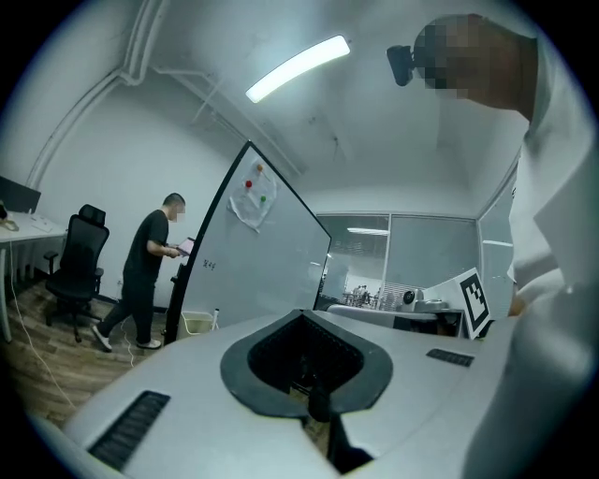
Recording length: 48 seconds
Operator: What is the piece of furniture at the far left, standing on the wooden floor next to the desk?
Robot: A black office chair
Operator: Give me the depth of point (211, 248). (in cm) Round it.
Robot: 47 cm
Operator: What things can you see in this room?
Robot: Whiteboard, office chair, desk, two people, ceiling light, small bin, black-and-white marker card, glass windows
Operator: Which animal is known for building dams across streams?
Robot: Beavers are known for building dams across streams.
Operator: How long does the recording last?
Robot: The recording lasts 48 seconds.
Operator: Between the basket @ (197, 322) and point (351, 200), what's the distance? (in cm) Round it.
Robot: 239 cm
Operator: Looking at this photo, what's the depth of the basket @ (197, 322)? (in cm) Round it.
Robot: 38 cm
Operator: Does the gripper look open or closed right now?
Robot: I can't clearly see any gripper jaws here, so I can't tell whether it is open or closed.
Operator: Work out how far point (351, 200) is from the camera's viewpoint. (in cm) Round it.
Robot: 221 cm
